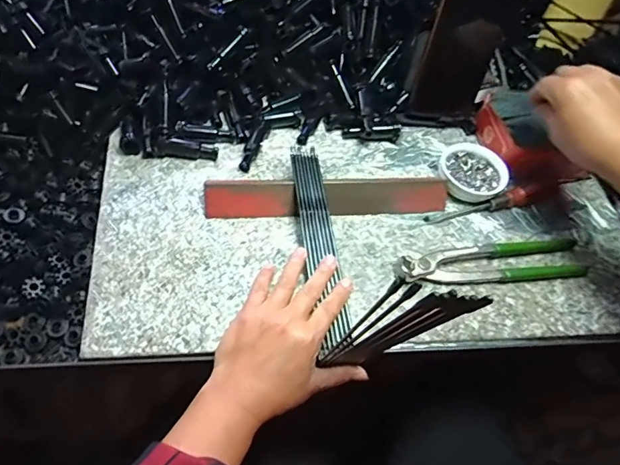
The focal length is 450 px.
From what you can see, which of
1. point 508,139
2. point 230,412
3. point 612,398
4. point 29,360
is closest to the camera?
point 230,412

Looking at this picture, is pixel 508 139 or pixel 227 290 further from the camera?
pixel 508 139

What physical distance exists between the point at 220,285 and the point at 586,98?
14.49 inches

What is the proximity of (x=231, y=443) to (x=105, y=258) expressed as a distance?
0.696 feet

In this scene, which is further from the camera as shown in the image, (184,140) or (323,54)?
(323,54)

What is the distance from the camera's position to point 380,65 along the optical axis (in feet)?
1.925

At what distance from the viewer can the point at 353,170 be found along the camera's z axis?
21.22 inches

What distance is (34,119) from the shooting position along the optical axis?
0.447 m

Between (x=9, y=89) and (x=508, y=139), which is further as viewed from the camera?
(x=508, y=139)

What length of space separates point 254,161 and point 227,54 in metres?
0.137

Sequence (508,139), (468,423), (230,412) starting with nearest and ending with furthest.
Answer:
(230,412), (508,139), (468,423)

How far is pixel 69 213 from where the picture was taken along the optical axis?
0.434 m

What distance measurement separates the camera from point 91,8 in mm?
499

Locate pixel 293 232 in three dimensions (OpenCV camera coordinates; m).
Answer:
(-0.019, 0.000, 0.474)

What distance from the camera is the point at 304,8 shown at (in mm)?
576

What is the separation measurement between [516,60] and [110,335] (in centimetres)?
60.7

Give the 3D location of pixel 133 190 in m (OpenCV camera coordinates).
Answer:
(-0.190, -0.046, 0.468)

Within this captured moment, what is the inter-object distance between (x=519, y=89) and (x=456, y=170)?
15.9 centimetres

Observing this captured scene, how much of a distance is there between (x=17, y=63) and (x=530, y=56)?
0.636m

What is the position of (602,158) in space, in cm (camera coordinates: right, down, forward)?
(25.2, -6.5, 42.7)

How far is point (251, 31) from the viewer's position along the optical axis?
0.561 metres

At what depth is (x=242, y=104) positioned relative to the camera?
1.728ft

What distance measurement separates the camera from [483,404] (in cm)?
69.2
